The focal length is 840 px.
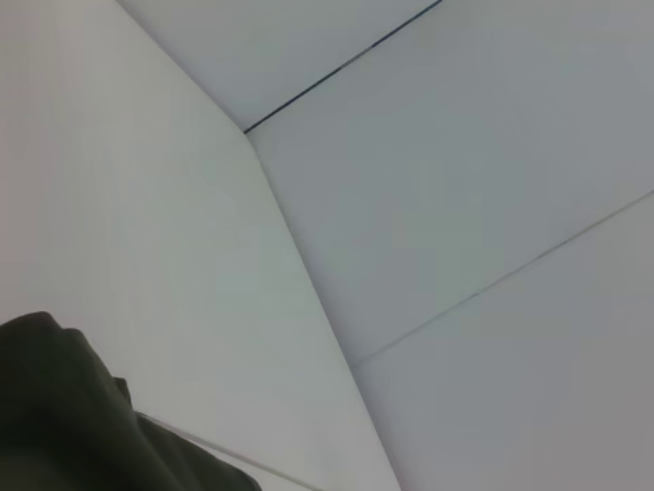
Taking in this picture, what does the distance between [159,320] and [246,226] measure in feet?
1.102

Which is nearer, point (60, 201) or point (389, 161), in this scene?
point (60, 201)

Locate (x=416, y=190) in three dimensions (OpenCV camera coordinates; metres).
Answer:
(0.108, -0.067, 1.021)

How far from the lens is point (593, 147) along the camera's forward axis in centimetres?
93.8

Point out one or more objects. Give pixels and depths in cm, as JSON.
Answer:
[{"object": "shirt", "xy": [43, 450], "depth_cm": 34.7}]

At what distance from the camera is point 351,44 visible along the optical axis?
1.101 meters

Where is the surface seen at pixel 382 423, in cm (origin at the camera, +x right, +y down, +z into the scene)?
(6.0, 19.5, 92.9)

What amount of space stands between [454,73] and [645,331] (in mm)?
392

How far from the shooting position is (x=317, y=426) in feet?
2.465

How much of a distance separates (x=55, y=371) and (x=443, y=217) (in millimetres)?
699

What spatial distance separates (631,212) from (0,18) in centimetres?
63.6

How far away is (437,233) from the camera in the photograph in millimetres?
988

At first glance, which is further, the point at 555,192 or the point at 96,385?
the point at 555,192

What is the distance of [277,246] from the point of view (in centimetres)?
97.4

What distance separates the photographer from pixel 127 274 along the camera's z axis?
56.7 cm

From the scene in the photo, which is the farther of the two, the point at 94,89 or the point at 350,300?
the point at 350,300

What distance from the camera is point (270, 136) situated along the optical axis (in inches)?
45.17

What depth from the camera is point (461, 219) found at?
0.980m
